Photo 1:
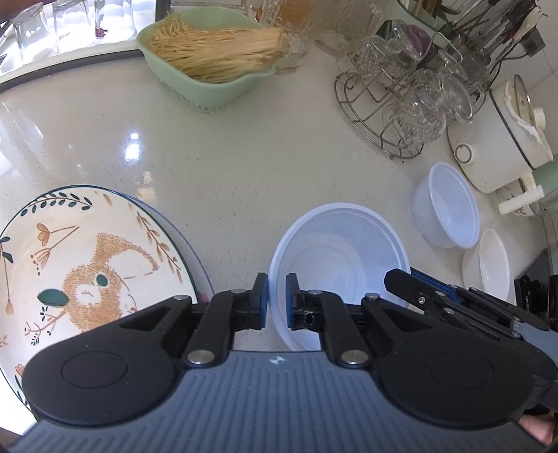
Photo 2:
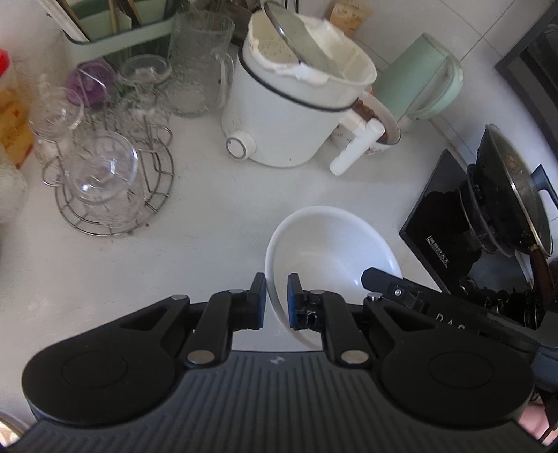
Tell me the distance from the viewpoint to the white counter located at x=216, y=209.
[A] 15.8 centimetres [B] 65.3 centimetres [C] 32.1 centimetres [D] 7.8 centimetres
C
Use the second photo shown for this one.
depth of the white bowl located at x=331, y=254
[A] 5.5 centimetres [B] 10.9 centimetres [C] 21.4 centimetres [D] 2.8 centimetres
C
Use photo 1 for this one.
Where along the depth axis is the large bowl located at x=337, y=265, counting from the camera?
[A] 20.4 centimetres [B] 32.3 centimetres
A
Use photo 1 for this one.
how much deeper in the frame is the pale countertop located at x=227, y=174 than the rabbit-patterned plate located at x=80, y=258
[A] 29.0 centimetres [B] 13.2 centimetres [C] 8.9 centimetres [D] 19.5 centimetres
C
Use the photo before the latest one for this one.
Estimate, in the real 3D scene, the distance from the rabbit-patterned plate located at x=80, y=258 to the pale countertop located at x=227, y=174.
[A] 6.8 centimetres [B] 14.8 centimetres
B
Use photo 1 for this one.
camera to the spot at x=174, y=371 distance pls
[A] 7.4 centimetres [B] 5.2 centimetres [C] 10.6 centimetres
B
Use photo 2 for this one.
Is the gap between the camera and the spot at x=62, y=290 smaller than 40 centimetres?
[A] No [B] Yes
B
